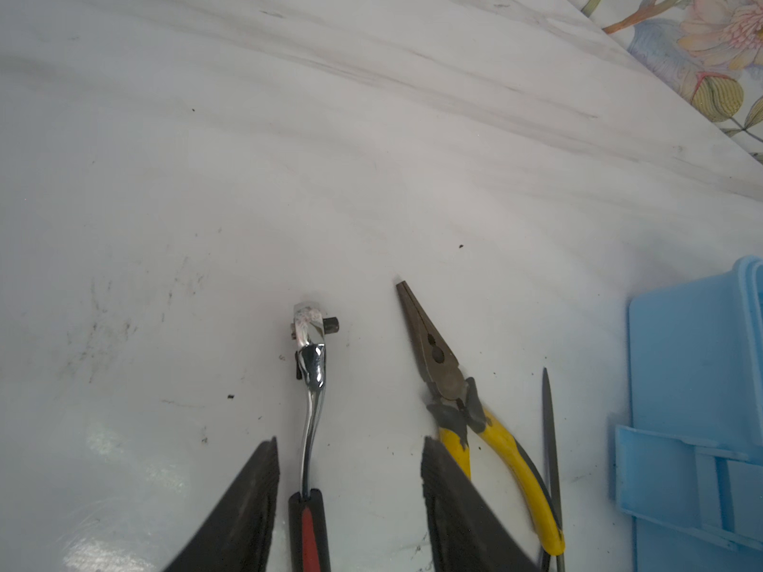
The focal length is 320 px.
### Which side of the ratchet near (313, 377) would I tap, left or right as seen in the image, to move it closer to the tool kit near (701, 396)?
left

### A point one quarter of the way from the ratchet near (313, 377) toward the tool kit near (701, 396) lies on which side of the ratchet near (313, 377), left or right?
right

